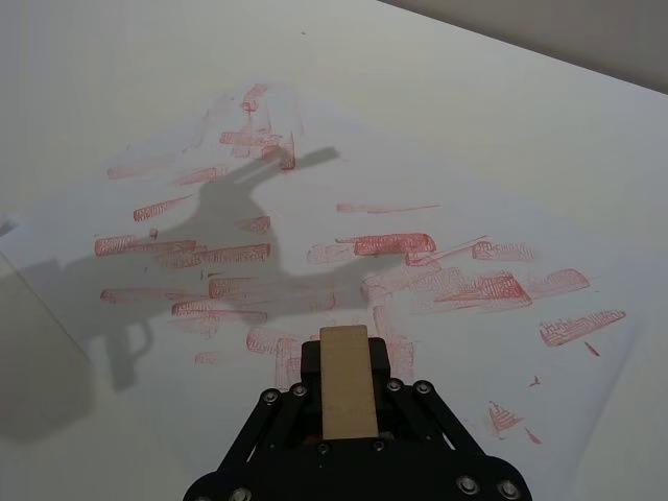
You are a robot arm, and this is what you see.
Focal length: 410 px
From where the picture was taken, the spot at pixel (48, 67) is about 326mm away.
The photo places the spot at pixel (47, 448) at a depth of 189mm.
Seen from the camera, the spot at pixel (34, 171) lies at a depth of 275mm.
